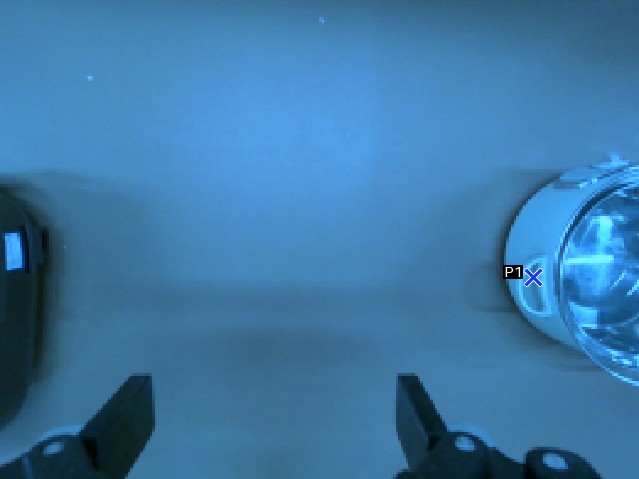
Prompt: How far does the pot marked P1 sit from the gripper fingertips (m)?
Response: 0.442

